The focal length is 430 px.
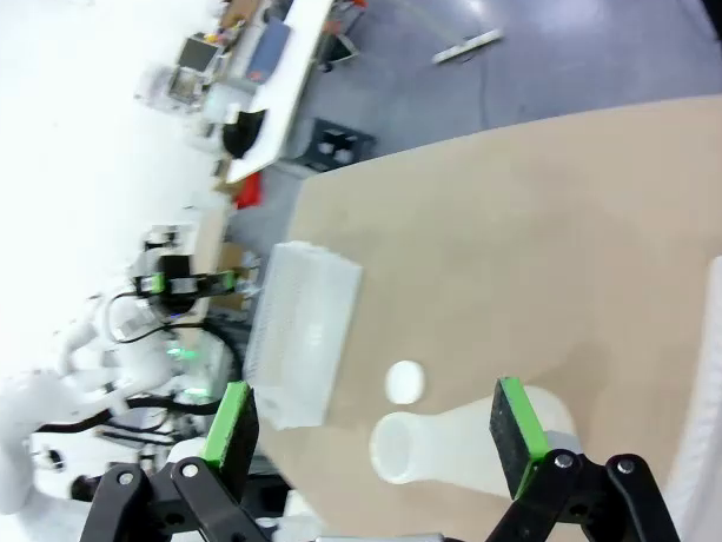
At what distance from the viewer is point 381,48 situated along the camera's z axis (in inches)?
103.70

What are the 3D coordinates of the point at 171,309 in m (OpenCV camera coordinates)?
(-0.279, 0.056, 0.583)

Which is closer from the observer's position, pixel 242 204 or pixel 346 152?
pixel 346 152

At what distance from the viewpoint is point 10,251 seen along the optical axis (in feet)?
9.695

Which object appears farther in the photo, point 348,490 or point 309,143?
point 309,143

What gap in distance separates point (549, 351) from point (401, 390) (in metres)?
0.207

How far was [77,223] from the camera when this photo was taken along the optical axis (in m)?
3.324

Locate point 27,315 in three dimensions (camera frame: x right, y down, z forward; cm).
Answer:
(-312.8, 41.2, 311.1)

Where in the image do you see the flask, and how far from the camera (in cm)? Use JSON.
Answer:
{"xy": [477, 443], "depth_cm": 26.8}

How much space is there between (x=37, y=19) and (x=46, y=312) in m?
2.876

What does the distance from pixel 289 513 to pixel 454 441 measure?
31.93 inches

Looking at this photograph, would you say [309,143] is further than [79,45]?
No

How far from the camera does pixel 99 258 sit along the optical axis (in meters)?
3.484

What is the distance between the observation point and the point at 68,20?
2903 millimetres

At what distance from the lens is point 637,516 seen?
6.8 centimetres

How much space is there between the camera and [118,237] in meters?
3.571

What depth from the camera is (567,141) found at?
40.0cm

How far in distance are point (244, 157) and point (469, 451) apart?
57.01 inches
